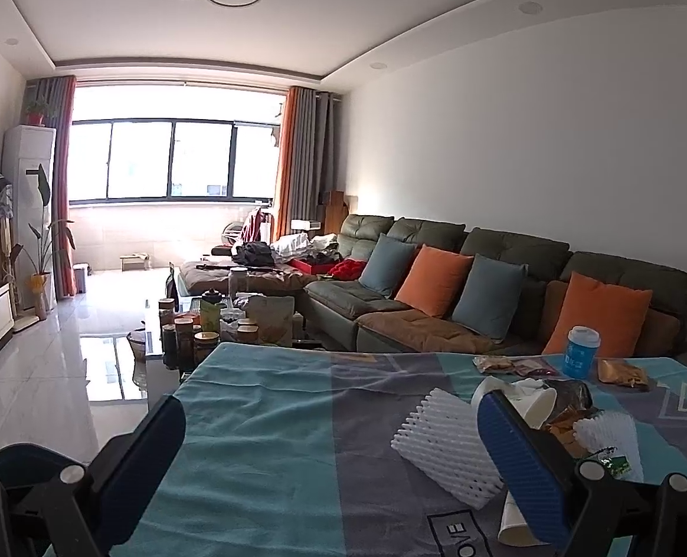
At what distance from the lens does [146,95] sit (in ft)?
11.582

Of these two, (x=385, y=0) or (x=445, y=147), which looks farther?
(x=445, y=147)

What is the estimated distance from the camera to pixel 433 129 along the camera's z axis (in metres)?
2.792

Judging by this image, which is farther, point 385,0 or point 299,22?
point 299,22

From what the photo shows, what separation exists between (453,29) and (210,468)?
293.8cm

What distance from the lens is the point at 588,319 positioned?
1.263 meters

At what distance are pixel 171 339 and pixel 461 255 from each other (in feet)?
5.301

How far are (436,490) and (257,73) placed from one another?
4.039 metres

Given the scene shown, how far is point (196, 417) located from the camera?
0.346 m

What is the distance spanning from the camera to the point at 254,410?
377 millimetres

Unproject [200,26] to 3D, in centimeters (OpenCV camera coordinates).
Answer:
(-114.5, -209.9, 228.8)

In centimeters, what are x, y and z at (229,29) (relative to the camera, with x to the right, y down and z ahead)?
(-93.0, -212.2, 241.9)

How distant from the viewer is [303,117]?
3.957 m

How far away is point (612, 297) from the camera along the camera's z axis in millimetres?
1201

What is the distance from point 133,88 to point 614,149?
451.9 centimetres

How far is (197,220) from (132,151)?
57.48 inches

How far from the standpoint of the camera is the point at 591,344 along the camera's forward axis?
1.602 feet

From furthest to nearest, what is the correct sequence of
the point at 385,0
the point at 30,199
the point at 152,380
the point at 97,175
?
the point at 97,175 → the point at 30,199 → the point at 385,0 → the point at 152,380

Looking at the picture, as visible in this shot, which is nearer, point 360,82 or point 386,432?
point 386,432

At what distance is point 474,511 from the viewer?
0.242 m

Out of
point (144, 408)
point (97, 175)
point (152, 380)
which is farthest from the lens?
point (97, 175)

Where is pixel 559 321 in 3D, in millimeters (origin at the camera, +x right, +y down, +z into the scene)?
(971, 183, 1410)

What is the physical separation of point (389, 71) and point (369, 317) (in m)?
2.667
